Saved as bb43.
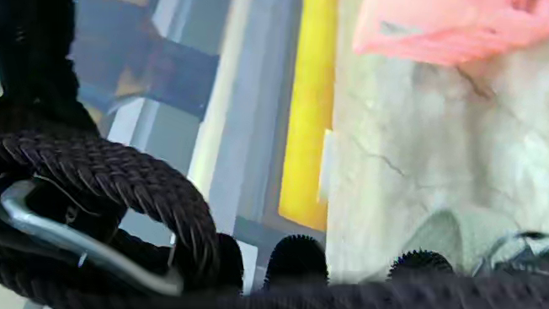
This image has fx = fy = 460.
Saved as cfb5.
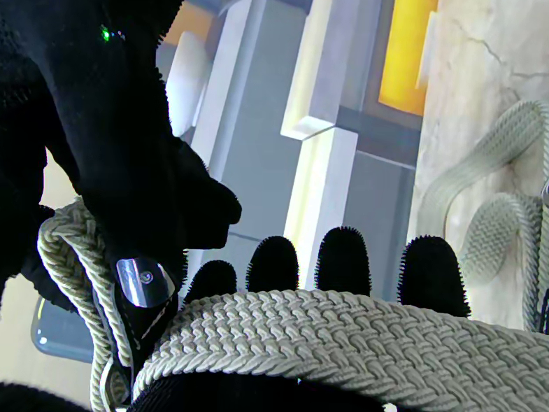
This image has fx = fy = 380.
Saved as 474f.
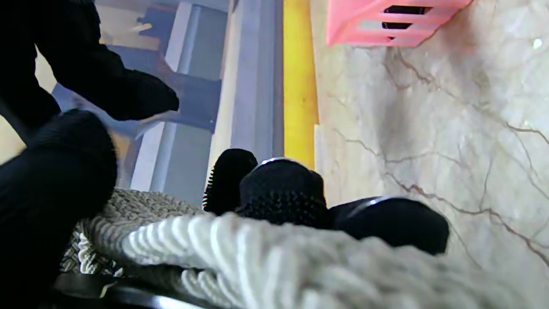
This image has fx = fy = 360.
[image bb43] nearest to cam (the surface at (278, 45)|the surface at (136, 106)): surface at (136, 106)
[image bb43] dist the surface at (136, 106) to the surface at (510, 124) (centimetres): 38.2
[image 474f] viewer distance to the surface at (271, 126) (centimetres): 59.9
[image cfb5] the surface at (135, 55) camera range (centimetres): 8.1
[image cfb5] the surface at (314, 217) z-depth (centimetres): 46.1
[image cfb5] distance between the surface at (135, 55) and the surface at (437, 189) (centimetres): 35.6
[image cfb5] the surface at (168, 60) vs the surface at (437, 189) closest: surface at (437, 189)
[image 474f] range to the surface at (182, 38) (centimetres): 65.7
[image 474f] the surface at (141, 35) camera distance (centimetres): 63.4
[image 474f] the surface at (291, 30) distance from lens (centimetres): 75.7
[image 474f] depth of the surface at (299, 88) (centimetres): 67.2
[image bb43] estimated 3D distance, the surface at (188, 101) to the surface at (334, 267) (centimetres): 26.6
